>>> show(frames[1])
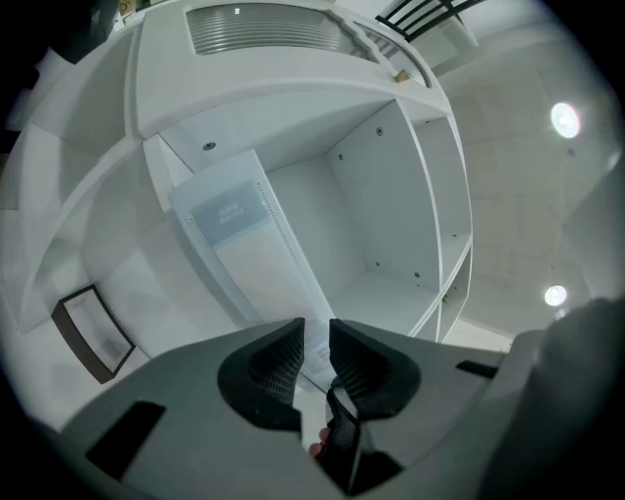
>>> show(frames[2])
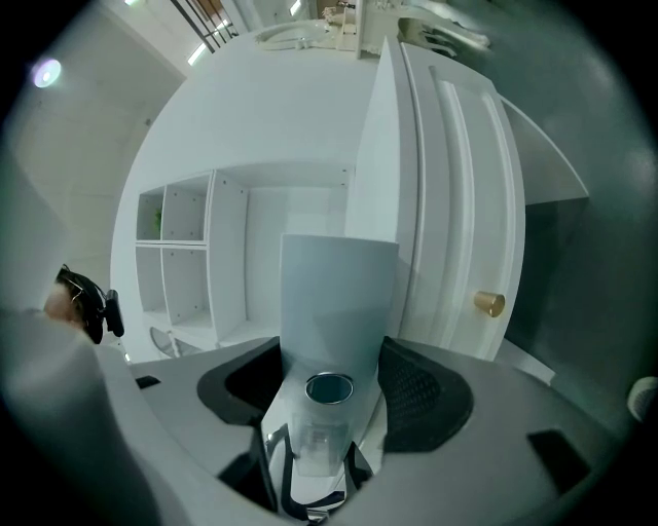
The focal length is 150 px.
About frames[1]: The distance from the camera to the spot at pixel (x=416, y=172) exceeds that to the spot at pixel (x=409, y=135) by 0.027 m.
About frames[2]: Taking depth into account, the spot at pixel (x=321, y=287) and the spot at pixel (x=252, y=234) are 0.758 m apart.
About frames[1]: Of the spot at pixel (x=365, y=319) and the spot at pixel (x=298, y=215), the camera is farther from the spot at pixel (x=298, y=215).
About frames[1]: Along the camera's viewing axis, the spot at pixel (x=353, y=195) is 0.365 m out.
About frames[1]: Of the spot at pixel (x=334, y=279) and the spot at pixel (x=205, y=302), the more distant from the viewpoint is the spot at pixel (x=334, y=279).
